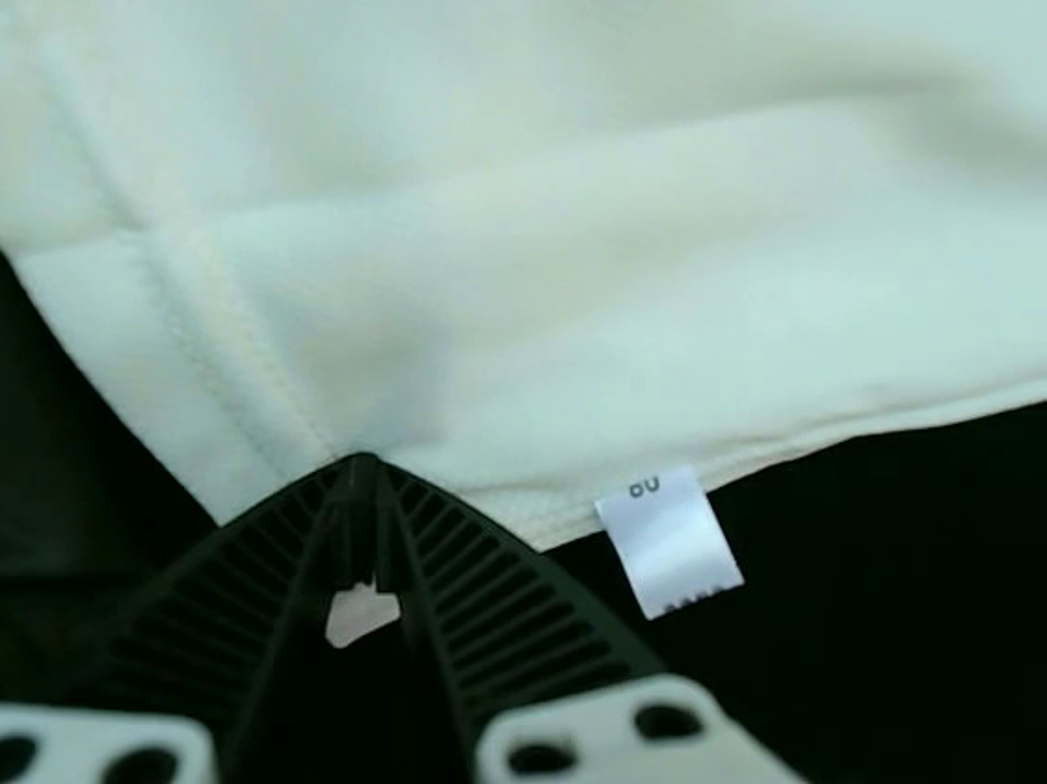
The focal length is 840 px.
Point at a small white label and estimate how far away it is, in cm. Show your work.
Location: (666, 532)
Opposite edges: (622, 563), (716, 520)
Apparent size = √((716 − 622)² + (563 − 520)²) = 103 px
Physical size ≈ 1.8 cm
Depth = focal length × physical size ÷ apparent size = 840 × 1.8 ÷ 103 = 14.7 cm
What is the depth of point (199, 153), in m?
0.132
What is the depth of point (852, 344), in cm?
14.5
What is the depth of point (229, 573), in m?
0.102
